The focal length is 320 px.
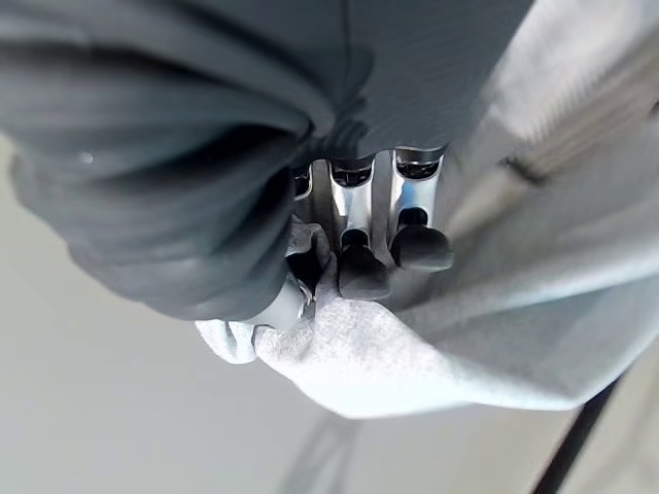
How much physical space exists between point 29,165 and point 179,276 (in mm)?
33

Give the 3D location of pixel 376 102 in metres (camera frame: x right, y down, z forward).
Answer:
(0.017, -0.043, 0.087)

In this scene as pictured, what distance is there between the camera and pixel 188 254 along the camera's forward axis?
0.070m

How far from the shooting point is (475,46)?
0.070 metres

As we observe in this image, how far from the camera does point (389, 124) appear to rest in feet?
0.317

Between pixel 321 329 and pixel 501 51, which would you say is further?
pixel 321 329

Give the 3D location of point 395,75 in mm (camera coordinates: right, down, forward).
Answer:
(20, -45, 78)

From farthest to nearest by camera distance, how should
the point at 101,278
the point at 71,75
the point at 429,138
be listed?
1. the point at 429,138
2. the point at 101,278
3. the point at 71,75

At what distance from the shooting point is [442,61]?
7.5 cm

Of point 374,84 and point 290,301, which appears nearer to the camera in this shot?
point 374,84

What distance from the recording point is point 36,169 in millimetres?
56

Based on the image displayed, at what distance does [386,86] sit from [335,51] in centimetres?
2.7

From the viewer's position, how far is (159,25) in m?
0.043

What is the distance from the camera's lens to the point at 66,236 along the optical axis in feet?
0.231

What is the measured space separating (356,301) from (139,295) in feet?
0.232

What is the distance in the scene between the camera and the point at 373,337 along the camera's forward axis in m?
0.122

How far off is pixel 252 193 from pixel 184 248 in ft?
0.060

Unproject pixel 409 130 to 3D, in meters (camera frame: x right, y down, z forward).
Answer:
(0.030, -0.041, 0.102)

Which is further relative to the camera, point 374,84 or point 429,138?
point 429,138

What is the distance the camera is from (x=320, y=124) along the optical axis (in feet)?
0.267

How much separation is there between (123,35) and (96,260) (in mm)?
50

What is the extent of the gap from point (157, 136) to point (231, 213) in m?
0.020

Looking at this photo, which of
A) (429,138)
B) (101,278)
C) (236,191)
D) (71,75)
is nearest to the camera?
(71,75)
